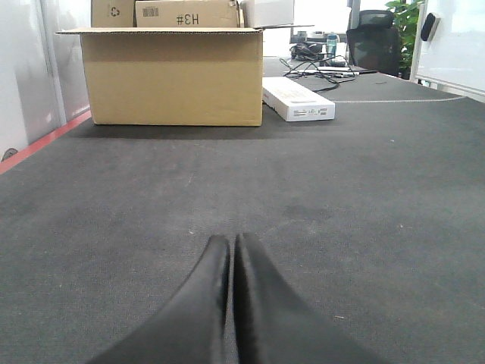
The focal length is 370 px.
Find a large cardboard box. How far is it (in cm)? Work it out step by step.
Location: (173, 74)
Edge pixels: (86, 76), (261, 76)
Span in the image = 261 - 86 = 175 px
True span ~ 43.6 cm
Depth = focal length * true span / span in the image = 370 * 43.6 / 175 = 92.2 cm
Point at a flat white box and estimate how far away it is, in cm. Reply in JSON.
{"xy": [297, 99], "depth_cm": 108.8}
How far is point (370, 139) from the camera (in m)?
0.856
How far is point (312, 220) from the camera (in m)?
0.508
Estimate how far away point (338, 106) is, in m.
1.208
